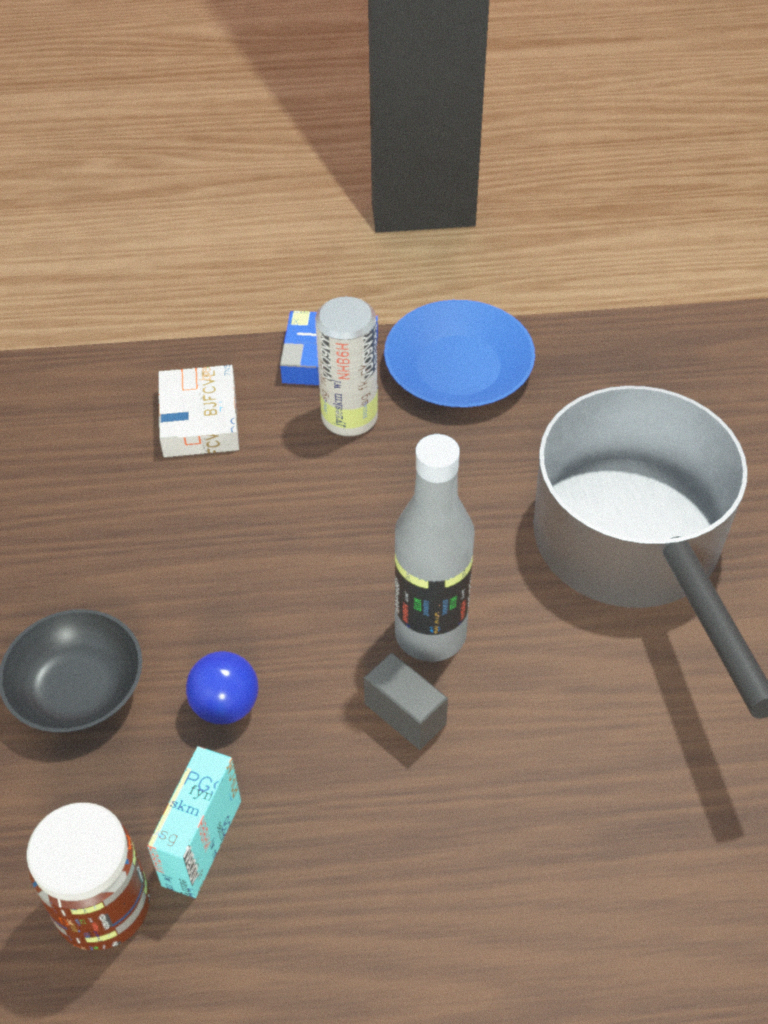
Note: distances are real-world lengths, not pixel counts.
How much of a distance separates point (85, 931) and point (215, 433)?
0.471 meters

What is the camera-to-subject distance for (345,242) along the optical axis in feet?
8.206

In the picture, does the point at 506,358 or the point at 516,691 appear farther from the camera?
the point at 506,358

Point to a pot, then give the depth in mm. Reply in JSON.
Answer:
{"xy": [645, 493], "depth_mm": 1183}

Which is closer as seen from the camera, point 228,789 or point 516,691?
point 228,789

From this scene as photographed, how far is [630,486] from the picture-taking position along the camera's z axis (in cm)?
118.8

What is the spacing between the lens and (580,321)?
4.349 ft

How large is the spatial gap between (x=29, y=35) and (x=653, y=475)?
2.276m

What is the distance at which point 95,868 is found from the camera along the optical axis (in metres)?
0.865

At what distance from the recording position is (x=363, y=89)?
9.200ft

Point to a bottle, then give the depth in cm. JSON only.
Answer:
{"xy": [433, 557], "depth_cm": 97.0}

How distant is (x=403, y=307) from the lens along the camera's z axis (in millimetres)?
2390

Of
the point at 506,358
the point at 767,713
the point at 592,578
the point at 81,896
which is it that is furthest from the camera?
the point at 506,358

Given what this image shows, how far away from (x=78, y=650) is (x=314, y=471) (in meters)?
0.271

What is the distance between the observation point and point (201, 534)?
1164mm

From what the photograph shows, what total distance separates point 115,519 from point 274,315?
1.259m

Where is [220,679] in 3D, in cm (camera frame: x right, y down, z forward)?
(-12.5, 12.8, 100.8)

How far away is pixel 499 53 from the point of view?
9.457ft

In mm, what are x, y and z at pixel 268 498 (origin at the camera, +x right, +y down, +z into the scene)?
(-104, -12, 1188)
